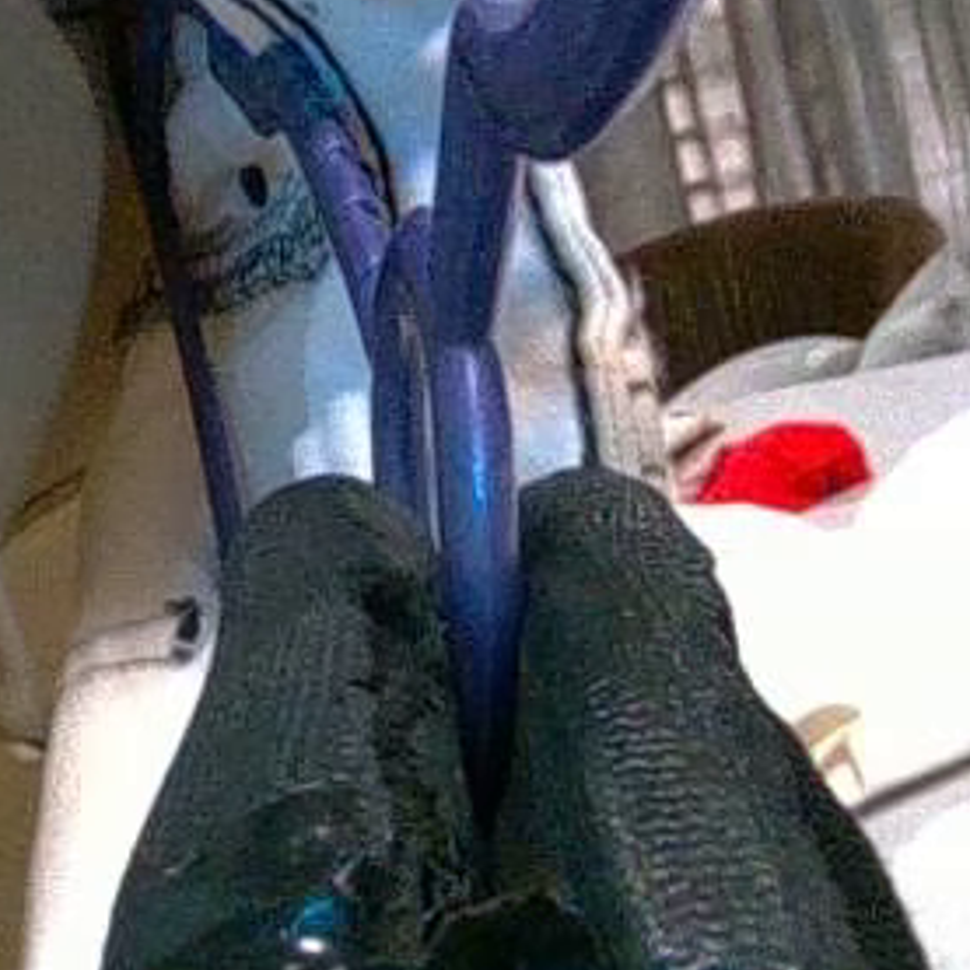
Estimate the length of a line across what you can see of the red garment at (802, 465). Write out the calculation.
Physical size ≈ 7.0 cm
Edge pixels: (712, 465), (866, 465)
Apparent size = 866 - 712 = 154 px
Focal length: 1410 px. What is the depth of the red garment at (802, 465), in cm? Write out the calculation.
Distance = focal length × physical size / apparent size = 1410 × 7.0 / 154 = 64.1 cm
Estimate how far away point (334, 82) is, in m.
0.120
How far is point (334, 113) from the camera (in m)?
0.119
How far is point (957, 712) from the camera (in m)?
0.367
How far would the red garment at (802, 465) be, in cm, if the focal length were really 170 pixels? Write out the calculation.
Distance = focal length × physical size / apparent size = 170 × 7.0 / 154 = 7.7 cm
